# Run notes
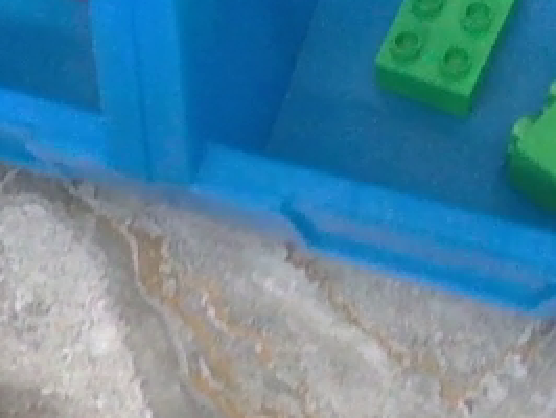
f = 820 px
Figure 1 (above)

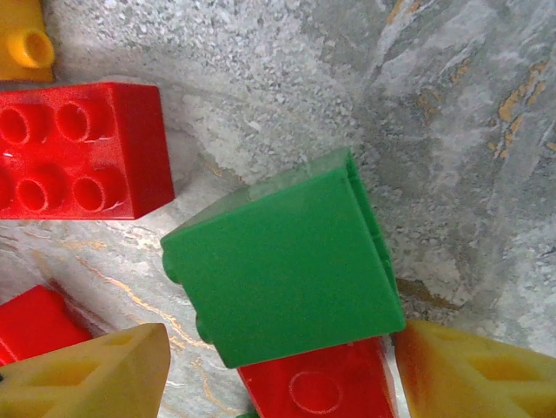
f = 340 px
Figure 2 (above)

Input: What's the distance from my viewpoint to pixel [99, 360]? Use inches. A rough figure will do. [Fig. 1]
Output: 11 inches.
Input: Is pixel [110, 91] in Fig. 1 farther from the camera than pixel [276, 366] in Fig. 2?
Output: Yes.
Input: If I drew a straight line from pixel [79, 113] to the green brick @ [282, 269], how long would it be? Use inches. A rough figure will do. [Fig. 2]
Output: 2 inches.
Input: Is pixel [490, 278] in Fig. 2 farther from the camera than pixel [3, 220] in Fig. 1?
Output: No.
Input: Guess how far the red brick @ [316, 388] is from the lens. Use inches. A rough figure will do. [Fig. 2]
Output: 3 inches.
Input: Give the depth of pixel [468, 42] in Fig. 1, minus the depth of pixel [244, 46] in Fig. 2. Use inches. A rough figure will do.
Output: 7 inches.
